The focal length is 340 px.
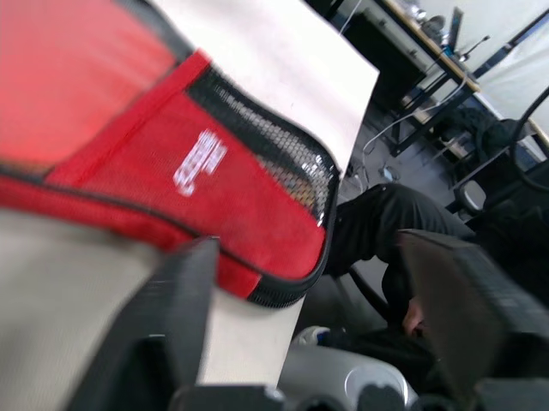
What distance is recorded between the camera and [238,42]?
29.8 cm

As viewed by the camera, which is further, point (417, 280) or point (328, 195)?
point (328, 195)

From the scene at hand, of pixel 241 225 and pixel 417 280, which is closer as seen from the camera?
pixel 417 280

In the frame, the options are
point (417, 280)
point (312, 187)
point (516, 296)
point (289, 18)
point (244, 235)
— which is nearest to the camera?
point (516, 296)

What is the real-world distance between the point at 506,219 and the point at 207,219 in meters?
0.904

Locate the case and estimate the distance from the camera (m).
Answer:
(215, 197), 0.149 m

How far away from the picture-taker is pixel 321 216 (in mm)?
189

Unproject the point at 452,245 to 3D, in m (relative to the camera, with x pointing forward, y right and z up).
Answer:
(0.084, 0.044, -0.009)

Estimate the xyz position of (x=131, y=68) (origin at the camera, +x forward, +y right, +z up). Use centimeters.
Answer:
(17.7, -7.6, 7.4)

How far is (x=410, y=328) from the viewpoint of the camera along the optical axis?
0.767 metres

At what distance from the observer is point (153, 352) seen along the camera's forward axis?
0.202 feet

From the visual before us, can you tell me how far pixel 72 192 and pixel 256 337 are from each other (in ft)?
0.313

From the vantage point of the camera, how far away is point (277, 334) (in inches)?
6.17

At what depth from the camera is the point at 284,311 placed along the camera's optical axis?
166 millimetres

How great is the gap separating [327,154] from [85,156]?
5.47 inches

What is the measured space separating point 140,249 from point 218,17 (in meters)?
0.249

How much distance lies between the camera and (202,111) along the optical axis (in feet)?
0.565

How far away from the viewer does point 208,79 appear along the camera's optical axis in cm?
18.9
